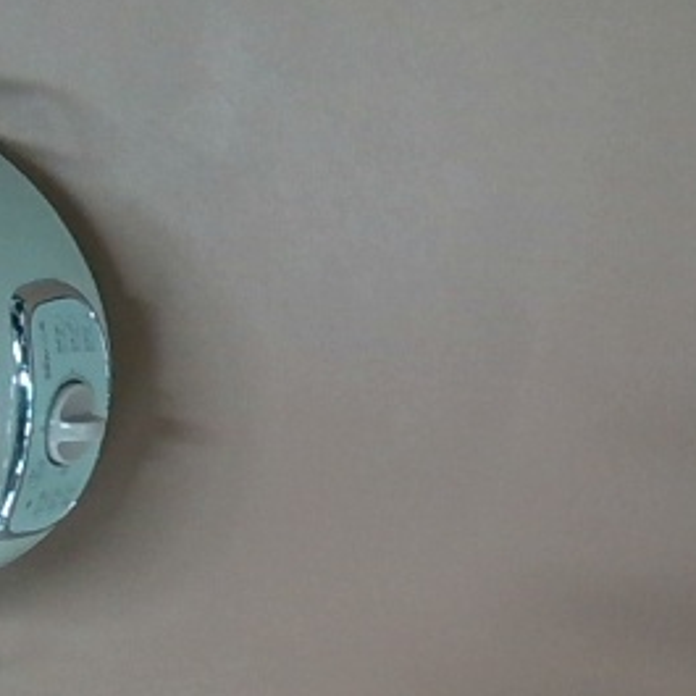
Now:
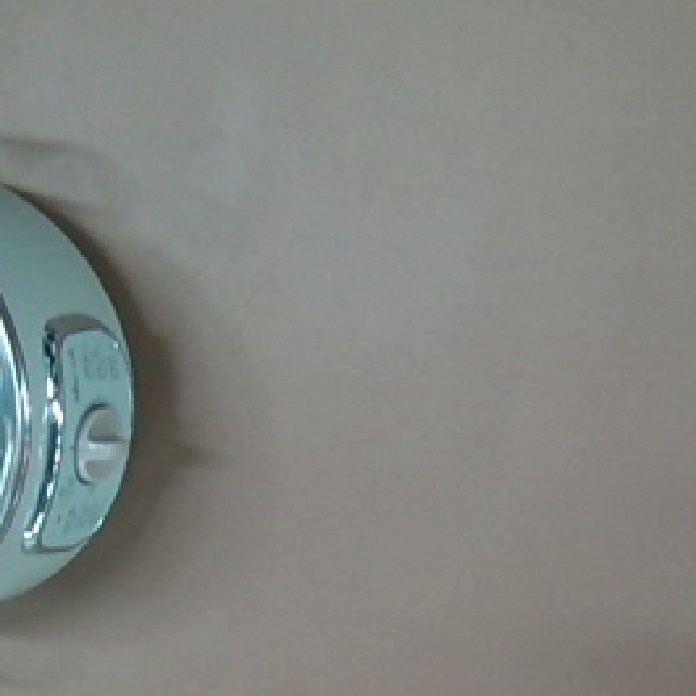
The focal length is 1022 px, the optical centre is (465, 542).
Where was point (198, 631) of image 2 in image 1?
[177, 613]
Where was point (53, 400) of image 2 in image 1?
[22, 373]
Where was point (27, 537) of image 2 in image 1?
out of view
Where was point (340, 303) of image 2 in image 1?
[334, 270]
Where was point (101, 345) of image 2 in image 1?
[74, 315]
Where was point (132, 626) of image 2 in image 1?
[108, 606]
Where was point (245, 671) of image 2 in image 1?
[227, 655]
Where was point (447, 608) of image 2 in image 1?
[441, 597]
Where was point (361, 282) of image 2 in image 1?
[358, 248]
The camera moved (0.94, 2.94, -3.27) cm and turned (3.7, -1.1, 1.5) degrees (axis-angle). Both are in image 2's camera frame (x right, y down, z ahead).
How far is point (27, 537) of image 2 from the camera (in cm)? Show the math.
In image 1: out of view, so can't triangulate
Depth by eye: about 49.8 cm
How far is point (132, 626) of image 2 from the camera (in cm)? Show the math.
In image 1: (108, 606)
Lens distortion: small
Without the rotation = (108, 606) rotated by (-3.7, 1.1, -1.5) degrees = (130, 681)
Disparity in y = 681 - 626 = 55 px
Pixels from centre = 681 - 542 = 139 px
Depth = (focal length * move down - pixels from centre * move ahead) / disparity = (1022 * 2.94 - 139 * (-3.27)) / 55 = (3004.68 - (-454.53)) / 55 = 3459.21 / 55 = 62.9 cm
